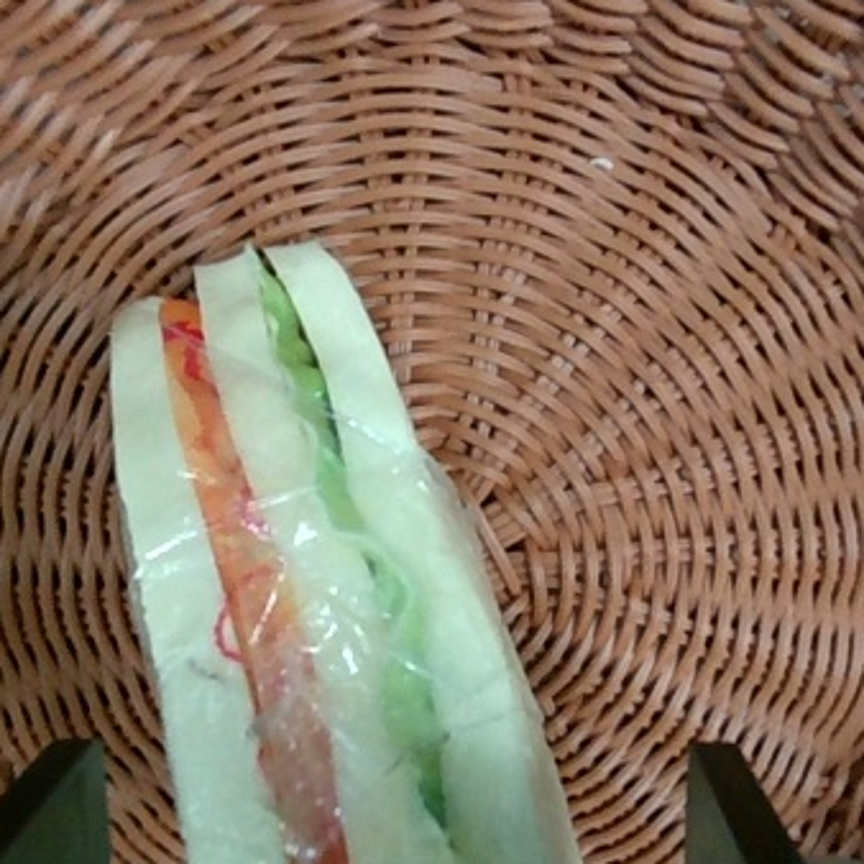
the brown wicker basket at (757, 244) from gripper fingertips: 129 millimeters
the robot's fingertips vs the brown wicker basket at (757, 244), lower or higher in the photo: lower
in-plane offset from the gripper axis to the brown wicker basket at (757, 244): right by 73 millimeters / up by 86 millimeters
